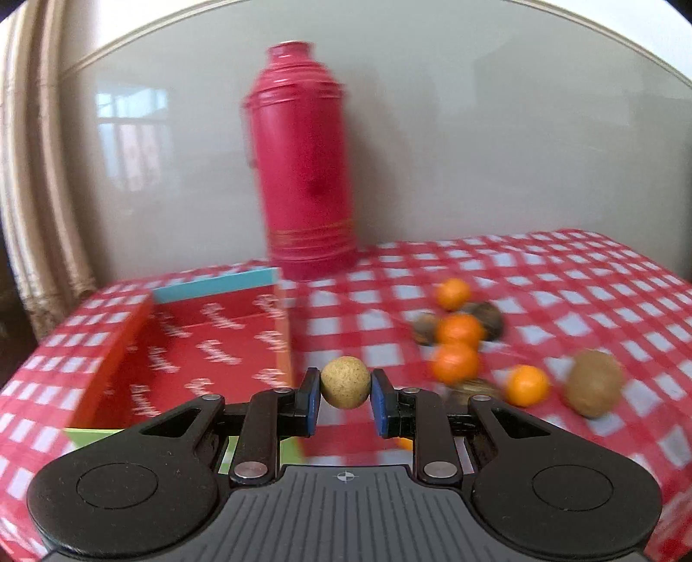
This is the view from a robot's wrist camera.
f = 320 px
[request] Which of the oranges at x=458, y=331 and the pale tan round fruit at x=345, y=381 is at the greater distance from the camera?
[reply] The oranges
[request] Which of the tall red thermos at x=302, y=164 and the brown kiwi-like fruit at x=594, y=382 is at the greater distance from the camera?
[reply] The tall red thermos
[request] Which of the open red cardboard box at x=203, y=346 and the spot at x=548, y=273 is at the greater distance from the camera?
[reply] The spot at x=548, y=273
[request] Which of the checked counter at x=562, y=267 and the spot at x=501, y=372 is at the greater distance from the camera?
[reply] The checked counter at x=562, y=267
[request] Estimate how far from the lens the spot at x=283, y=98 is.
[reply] 35.7 centimeters
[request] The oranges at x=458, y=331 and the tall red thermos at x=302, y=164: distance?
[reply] 28.6 centimeters
